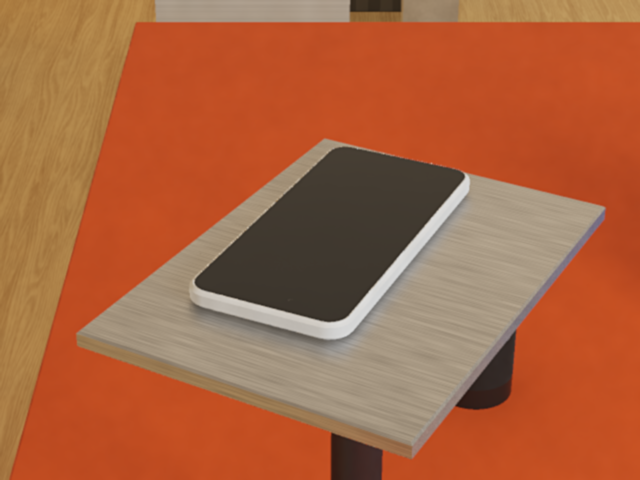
Find out if the phone near column 331, row 243 is farther than 50 cm from the camera
(yes/no) Yes.
From this vantage point, how far off is the spot at pixel column 59, row 22? Answer in centimetres. A rough figure will do. Number only. 330
So which is further, the spot at pixel column 288, row 358 or the spot at pixel column 474, row 387? spot at pixel column 474, row 387
